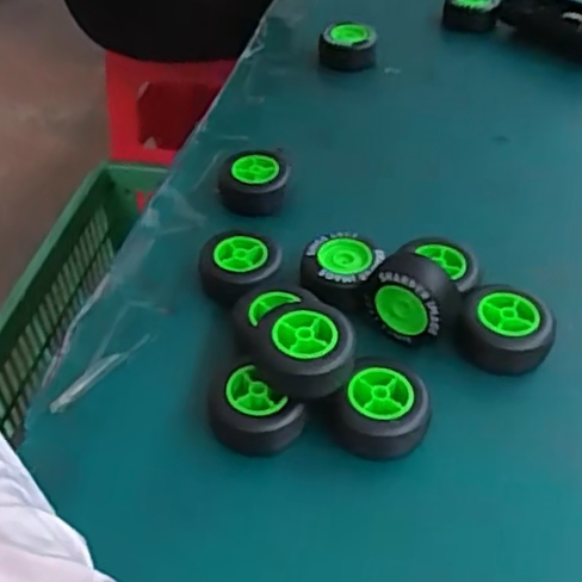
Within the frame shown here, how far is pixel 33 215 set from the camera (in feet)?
5.695

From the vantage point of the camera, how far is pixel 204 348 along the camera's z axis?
404 millimetres

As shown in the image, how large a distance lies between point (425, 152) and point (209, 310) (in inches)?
8.68

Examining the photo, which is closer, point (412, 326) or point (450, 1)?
point (412, 326)

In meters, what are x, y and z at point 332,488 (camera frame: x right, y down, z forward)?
(0.019, 0.094, 0.362)

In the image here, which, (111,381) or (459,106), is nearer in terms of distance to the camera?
(111,381)

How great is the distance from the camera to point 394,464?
36.5 centimetres

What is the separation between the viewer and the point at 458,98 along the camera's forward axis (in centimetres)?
60.8

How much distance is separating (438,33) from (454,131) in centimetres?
18.9

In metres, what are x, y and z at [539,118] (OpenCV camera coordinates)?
(0.183, -0.127, 0.565)

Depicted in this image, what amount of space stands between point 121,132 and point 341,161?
882mm

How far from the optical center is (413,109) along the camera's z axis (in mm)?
604

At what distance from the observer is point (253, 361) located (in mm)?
373

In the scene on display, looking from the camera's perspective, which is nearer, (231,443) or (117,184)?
(231,443)

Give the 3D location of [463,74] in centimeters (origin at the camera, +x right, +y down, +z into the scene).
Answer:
(14.5, -18.3, 64.3)

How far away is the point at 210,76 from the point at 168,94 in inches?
7.53

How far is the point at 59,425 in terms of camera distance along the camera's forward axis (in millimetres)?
375

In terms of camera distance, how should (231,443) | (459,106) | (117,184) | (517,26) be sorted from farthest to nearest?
1. (117,184)
2. (517,26)
3. (459,106)
4. (231,443)

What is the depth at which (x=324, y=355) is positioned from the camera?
1.158 feet

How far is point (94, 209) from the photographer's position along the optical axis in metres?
1.047

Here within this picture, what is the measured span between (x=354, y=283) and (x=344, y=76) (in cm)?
29.4

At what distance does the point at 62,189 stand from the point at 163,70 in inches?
21.87

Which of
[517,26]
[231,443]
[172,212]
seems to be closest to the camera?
[231,443]
